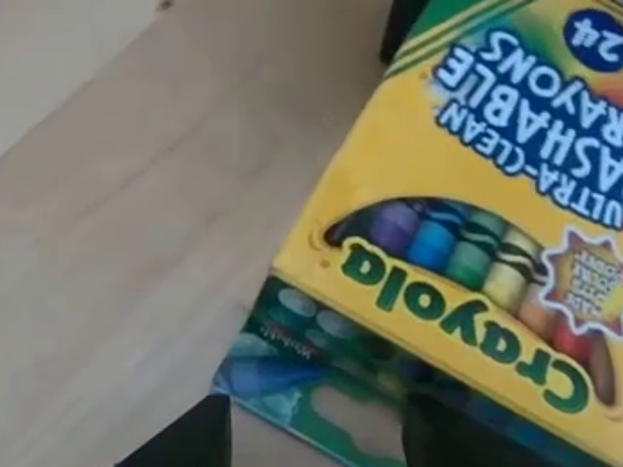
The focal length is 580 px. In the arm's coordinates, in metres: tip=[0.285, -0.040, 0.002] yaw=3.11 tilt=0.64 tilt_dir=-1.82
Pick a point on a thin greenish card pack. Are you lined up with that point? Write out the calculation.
Thin greenish card pack: at (344, 382)
Where the gripper would land, going straight down: (314, 425)
Gap right in the picture ≈ 0.006 m
Gap up in the picture ≈ 0.008 m
Picture right, in the arm's axes = (cos(yaw), sin(yaw)) = (cos(3.11), sin(3.11)) = (-1.000, 0.032)
Picture up, in the arm's axes = (-sin(yaw), cos(yaw)) = (-0.032, -1.000)
Move = gap right × picture right + gap up × picture up = 0.006 × (-1.000, 0.032) + 0.008 × (-0.032, -1.000) = (-0.006, -0.008) m
Goal = tip + move = (0.285, -0.040) + (-0.006, -0.008) = (0.279, -0.048) m
Distance to move = √((-0.006)² + (-0.008)²) = 0.010 m
Lined up (within 0.02 m)? 0.010 < 0.02, so yes
